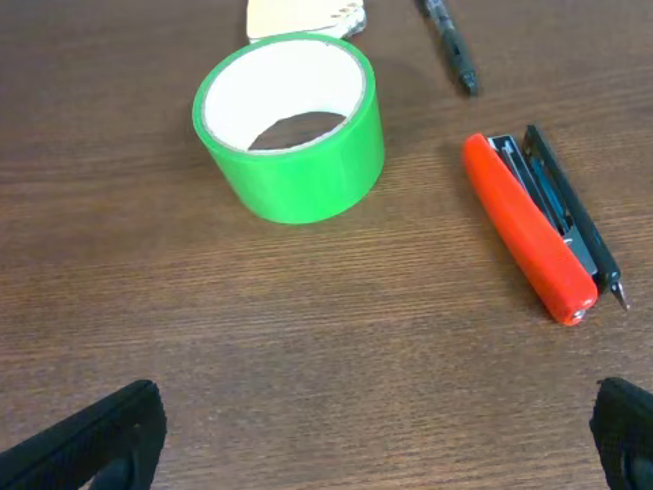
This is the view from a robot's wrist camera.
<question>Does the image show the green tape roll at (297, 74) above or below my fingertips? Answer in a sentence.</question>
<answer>In the image, the green tape roll at (297, 74) is above the fingertips.</answer>
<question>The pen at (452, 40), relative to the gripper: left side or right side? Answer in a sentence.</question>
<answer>The lateral correction needed for the pen at (452, 40) is to the right.</answer>
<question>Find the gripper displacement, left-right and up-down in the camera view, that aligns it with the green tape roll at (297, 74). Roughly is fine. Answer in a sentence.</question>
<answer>The gripper is lined up with the green tape roll once it moves 49 millimetres to the left and 50 millimetres up.</answer>
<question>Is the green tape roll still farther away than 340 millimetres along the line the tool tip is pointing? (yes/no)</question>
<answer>no</answer>
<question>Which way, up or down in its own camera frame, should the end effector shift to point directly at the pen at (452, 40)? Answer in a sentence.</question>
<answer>For pointing at the pen at (452, 40), the required shift in the wrist image is up.</answer>
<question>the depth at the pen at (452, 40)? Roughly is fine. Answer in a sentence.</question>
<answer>From the viewpoint of this photo, the pen at (452, 40) is 284 millimetres away.</answer>
